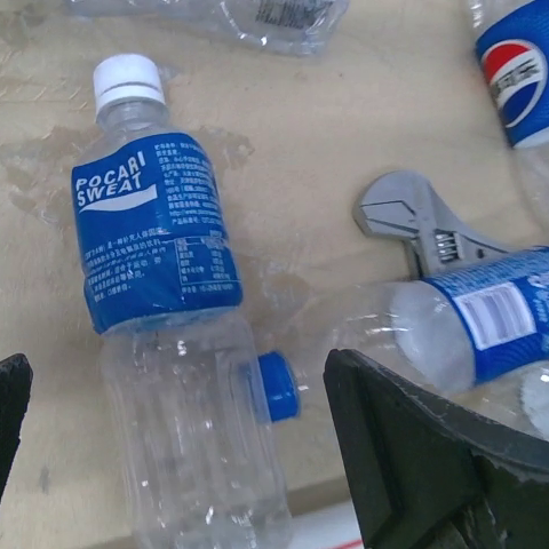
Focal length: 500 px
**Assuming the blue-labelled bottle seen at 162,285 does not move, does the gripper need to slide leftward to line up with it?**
yes

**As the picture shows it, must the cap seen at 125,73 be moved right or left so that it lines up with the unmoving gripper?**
right

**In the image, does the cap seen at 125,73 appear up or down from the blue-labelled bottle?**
up

